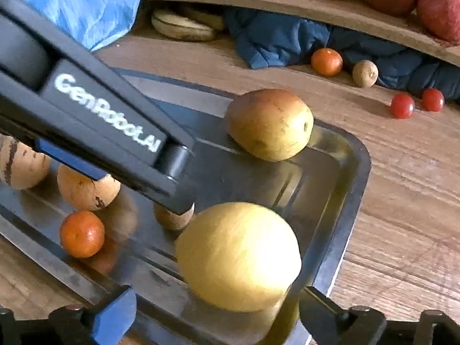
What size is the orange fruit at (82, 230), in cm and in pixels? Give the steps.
Physical span ≈ 3.0 cm
Edge pixels: (82, 210), (82, 258)
Apparent span = 258 − 210 = 48 px
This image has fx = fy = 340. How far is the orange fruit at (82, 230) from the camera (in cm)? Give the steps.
Depth = focal length × physical span / apparent span = 340 × 3.0 / 48 = 21.2 cm
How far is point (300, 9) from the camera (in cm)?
29.6
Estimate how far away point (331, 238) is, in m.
0.195
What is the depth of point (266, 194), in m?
0.234
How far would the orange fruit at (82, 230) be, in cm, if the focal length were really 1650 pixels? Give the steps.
Depth = focal length × physical span / apparent span = 1650 × 3.0 / 48 = 103.1 cm
